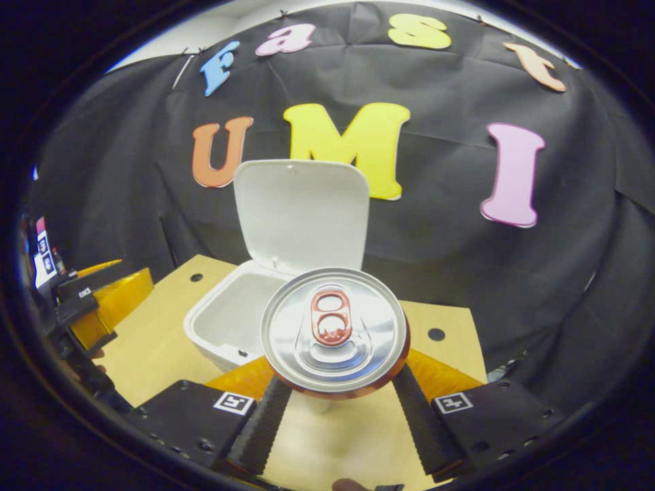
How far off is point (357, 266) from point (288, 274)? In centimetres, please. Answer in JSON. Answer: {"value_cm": 11.4}
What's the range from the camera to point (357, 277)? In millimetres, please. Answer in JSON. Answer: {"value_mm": 108}
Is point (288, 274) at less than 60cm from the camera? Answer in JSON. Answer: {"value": true}
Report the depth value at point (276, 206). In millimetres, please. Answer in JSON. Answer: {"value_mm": 289}
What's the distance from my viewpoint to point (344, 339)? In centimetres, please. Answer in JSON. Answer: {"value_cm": 8.9}
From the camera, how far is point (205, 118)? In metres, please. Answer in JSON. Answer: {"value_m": 0.619}
